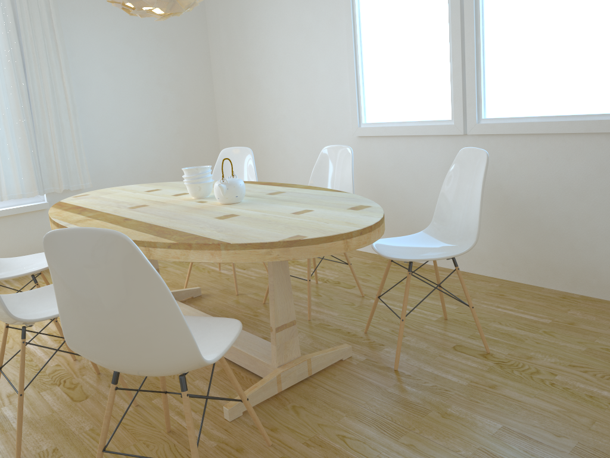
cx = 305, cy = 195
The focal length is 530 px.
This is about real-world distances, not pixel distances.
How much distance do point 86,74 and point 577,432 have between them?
4.23 metres

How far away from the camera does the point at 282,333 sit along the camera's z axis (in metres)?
2.18

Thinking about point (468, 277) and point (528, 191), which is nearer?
point (528, 191)

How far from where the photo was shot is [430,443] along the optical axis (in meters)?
1.77

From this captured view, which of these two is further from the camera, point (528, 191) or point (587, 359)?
point (528, 191)

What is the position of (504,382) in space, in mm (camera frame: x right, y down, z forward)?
(799, 746, 2106)

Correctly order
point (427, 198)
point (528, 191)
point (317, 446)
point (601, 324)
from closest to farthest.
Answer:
point (317, 446) → point (601, 324) → point (528, 191) → point (427, 198)

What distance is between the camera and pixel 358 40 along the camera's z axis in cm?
378

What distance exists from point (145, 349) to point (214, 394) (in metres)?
0.92

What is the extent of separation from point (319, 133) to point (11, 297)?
2643 mm

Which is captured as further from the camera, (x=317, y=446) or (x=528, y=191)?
(x=528, y=191)

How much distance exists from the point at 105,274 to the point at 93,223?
3.40ft

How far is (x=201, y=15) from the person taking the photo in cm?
511

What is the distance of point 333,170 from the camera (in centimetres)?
322

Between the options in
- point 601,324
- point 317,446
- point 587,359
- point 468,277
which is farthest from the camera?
point 468,277

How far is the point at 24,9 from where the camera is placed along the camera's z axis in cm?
402

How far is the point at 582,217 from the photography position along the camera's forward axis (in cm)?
285

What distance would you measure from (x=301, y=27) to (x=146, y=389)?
2.98m

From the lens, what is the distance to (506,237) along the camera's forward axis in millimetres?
3197

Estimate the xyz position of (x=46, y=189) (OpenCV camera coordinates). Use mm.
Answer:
(-2057, -51, 4199)

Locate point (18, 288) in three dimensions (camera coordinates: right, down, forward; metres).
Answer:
(-2.09, 0.68, 3.85)

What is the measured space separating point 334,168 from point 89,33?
8.57 ft

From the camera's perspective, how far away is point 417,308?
2.91m
